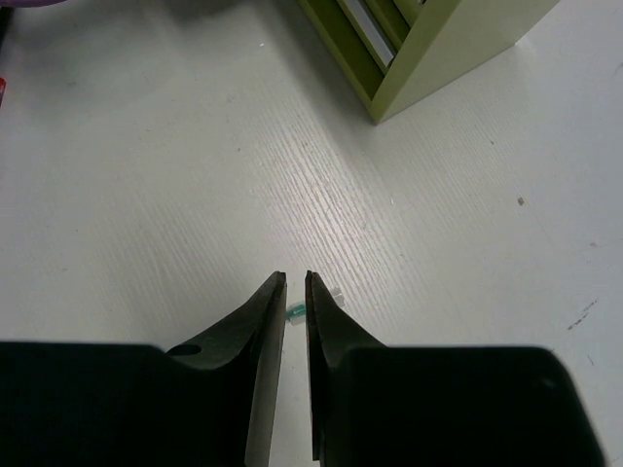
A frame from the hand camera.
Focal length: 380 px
Operator: How far away does the spot at (120, 208) sit from the point where this was shot?
[a] 6.3 inches [b] 11.5 inches
Robot: [b] 11.5 inches
Operator: How far into the scene is the spot at (278, 85), counting from the camera?
[a] 25.9 inches [b] 12.2 inches
Robot: [b] 12.2 inches
Operator: Tell me how far into the scene the spot at (242, 80) sits, measured from the camera.
[a] 113.0 inches [b] 12.1 inches [c] 53.7 inches [d] 25.5 inches
Robot: [b] 12.1 inches
Operator: Which is further off, the spot at (64, 373) or the spot at (562, 356)?
[a] the spot at (64, 373) [b] the spot at (562, 356)
Robot: [b] the spot at (562, 356)
Operator: Next, the distance between the spot at (562, 356) and the spot at (242, 80).
[a] 55.3 inches [b] 13.7 inches [c] 6.8 inches [d] 27.5 inches
Robot: [b] 13.7 inches
